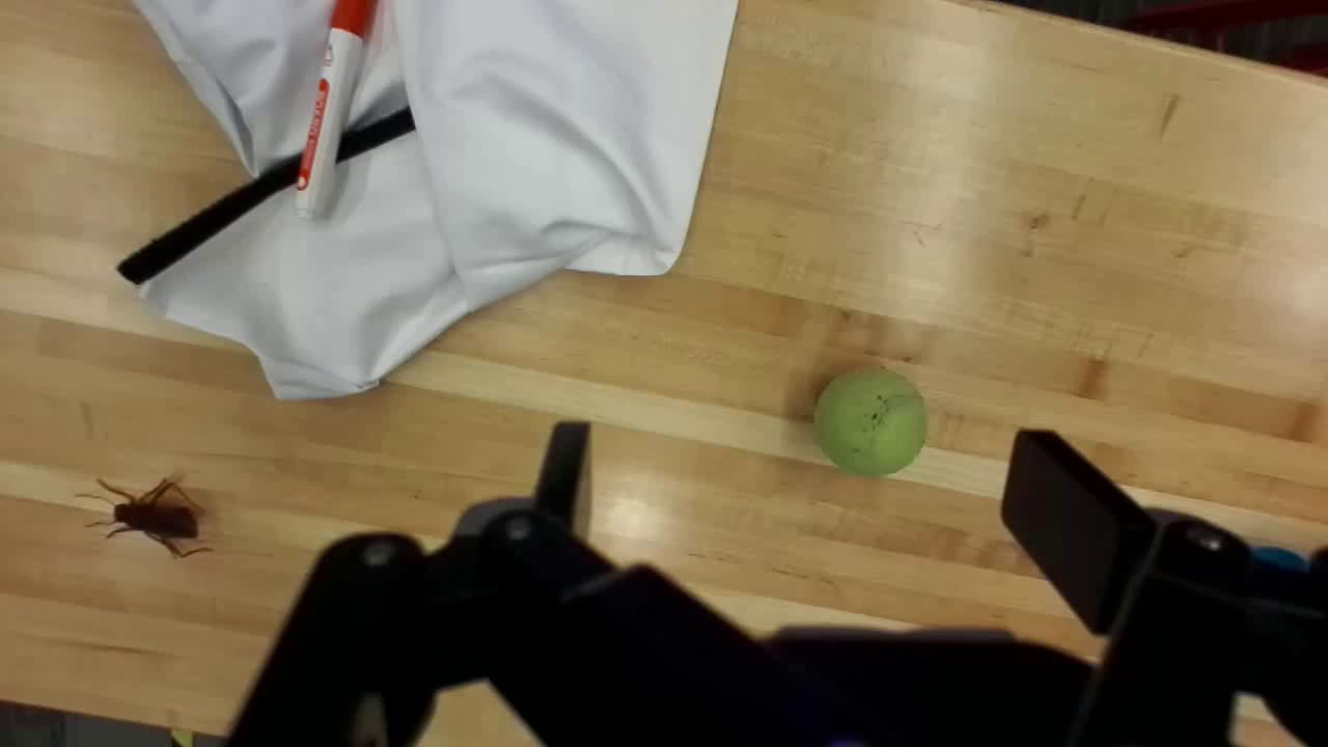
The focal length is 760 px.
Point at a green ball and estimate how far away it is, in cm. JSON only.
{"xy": [870, 421], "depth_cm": 43.4}
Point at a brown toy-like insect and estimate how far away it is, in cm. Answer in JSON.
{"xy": [157, 519], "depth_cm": 48.8}
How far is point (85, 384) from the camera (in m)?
0.47
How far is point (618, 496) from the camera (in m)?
0.51
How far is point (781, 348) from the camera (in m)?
0.47
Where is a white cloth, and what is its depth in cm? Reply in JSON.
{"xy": [560, 125], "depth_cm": 40.4}
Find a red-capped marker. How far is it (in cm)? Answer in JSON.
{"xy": [327, 119], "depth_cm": 40.1}
